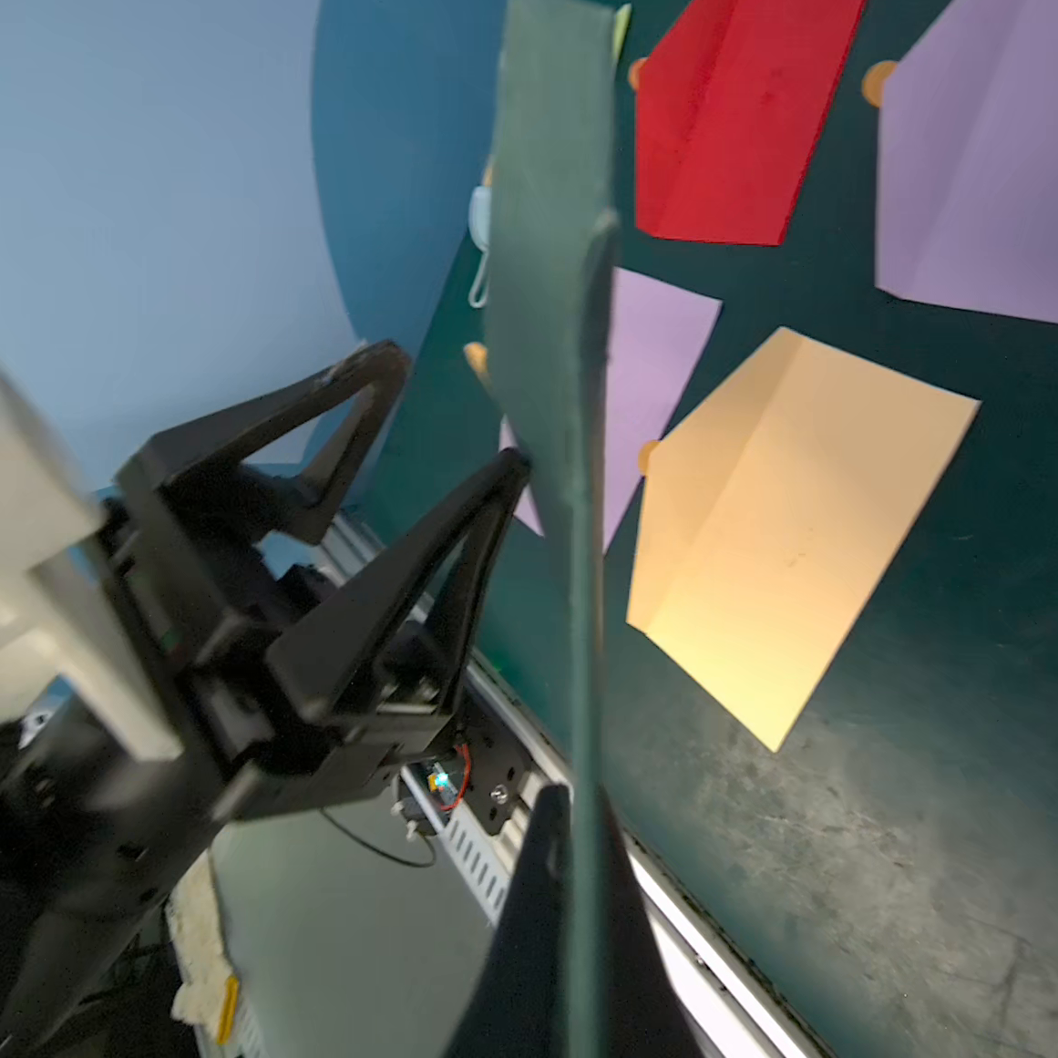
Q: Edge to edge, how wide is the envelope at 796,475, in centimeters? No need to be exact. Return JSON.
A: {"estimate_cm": 17}
